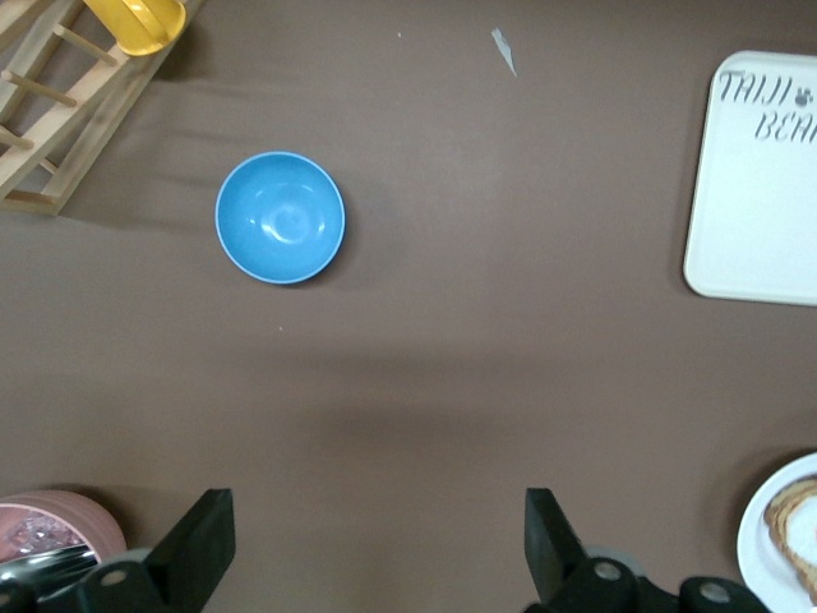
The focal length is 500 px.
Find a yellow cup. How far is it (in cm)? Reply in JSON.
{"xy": [143, 26], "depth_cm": 45.0}
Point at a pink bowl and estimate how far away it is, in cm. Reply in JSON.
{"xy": [78, 511], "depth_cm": 54.5}
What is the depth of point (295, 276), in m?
0.54
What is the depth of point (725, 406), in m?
0.59
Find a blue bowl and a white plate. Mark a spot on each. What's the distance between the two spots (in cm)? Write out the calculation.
Blue bowl: at (278, 204), depth ~ 54.4 cm
White plate: at (770, 577), depth ~ 59.9 cm
Offset across the image ~ 73.2 cm
Depth offset = 59.9 - 54.4 = 5.5 cm
Distance = sqrt(offset across the image**2 + depth offset**2) = sqrt(73.2**2 + 5.5**2) = 73.4 cm
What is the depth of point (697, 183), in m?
0.55
